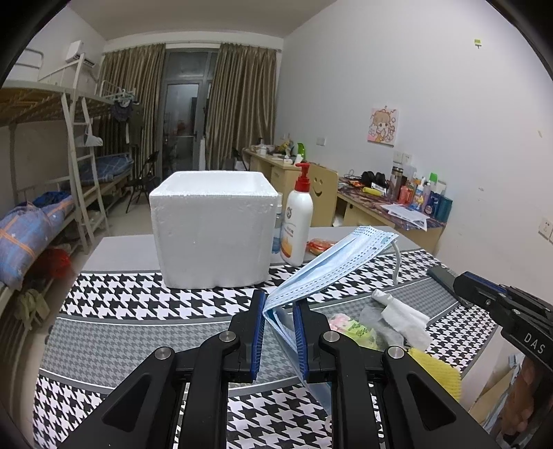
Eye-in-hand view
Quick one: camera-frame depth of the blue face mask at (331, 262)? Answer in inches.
The depth is 4.7 inches.
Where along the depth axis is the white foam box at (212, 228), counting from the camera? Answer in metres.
Looks like 0.280 metres.
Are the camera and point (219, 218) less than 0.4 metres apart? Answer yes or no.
yes
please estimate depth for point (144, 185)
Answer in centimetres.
The camera is 248.1 centimetres from point (144, 185).
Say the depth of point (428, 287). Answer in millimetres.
That's 396 millimetres.
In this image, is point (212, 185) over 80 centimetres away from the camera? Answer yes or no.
no
